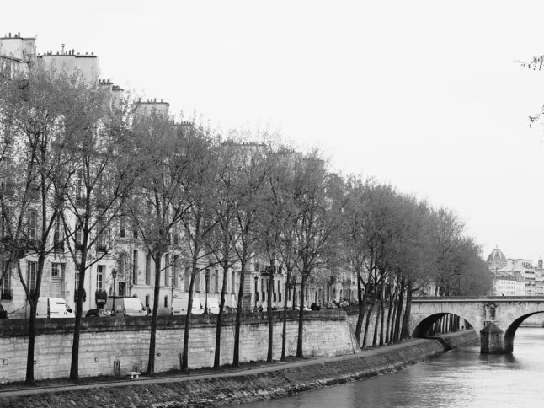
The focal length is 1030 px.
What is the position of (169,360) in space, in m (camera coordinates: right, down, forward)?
(-5.62, 8.58, 56.61)

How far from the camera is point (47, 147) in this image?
4564 centimetres

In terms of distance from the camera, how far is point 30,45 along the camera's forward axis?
61535 millimetres

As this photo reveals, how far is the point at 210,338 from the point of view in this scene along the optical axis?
61.4 metres

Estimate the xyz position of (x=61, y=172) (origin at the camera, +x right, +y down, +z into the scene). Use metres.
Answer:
(-8.85, -1.32, 43.85)

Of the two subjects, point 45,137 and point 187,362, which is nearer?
point 45,137

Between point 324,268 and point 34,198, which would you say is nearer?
point 34,198

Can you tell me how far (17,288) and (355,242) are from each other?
27.8 metres

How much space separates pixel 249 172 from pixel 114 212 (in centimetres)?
1353

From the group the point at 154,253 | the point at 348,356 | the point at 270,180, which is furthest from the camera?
the point at 348,356

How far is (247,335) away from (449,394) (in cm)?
1388

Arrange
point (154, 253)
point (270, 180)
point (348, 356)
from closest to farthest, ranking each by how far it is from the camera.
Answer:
point (154, 253) < point (270, 180) < point (348, 356)

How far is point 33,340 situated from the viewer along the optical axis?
4388cm

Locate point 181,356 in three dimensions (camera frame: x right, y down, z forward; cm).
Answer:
(-497, 834, 5651)

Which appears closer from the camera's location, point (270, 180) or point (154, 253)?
point (154, 253)

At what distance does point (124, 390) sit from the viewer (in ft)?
151

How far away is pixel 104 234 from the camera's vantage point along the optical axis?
4772 cm

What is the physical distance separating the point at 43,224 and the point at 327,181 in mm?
30211

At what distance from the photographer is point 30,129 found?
43606 millimetres

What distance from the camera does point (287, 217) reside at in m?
63.4

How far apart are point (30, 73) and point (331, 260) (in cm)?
2979

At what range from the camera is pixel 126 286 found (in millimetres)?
71785

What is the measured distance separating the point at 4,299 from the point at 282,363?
57.5ft
